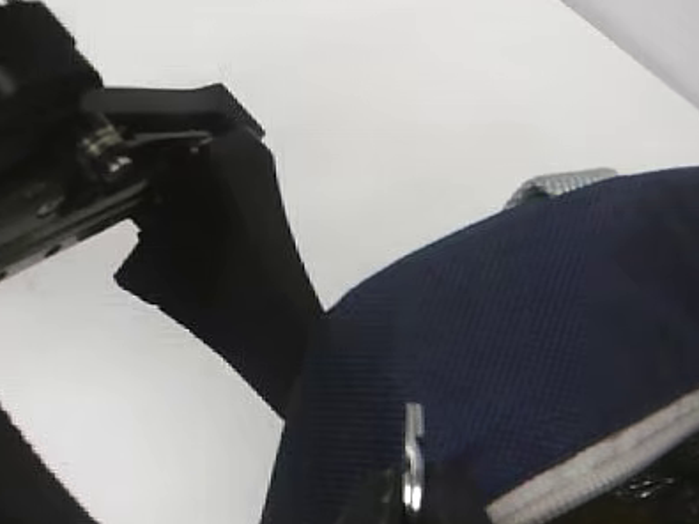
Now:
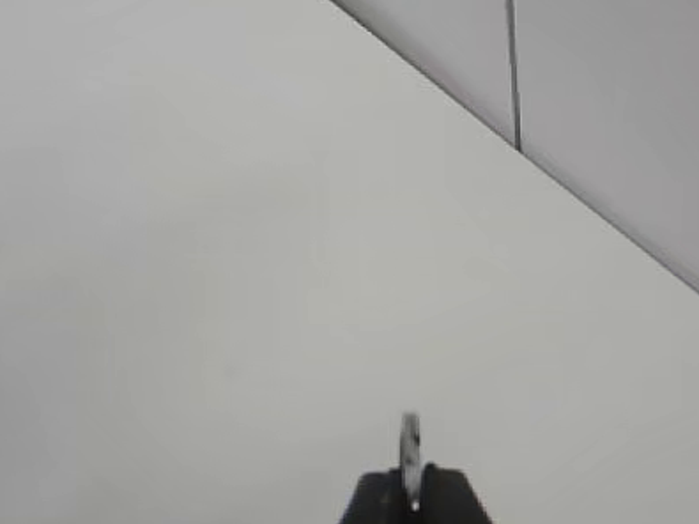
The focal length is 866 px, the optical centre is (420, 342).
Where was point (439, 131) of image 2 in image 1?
[656, 111]
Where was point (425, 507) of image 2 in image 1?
on the gripper
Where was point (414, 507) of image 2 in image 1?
on the gripper
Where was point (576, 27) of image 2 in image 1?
out of view
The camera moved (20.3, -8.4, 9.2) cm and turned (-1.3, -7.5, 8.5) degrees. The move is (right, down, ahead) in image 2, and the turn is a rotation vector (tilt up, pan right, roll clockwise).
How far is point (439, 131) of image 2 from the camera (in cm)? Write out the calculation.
Same point in image 1: (656, 111)
Lens distortion: small
With the camera's turn undone = (656, 111) rotated by (1.3, 7.5, -8.5) degrees = (744, 37)
Parallax in x = 744 - 439 = 305 px
Pixels from centre = 744 - 420 = 324 px
Depth = (focal length * move right - pixels from centre * move ahead) / parallax = (866 * 20.3 - 324 * 9.2) / 305 = (17579.8 - 2980.8) / 305 = 14599 / 305 = 47.9 cm
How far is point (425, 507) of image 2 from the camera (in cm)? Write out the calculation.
Same point in image 1: it moves with the camera, so can't triangulate
Depth by eye ≈ 10.3 cm
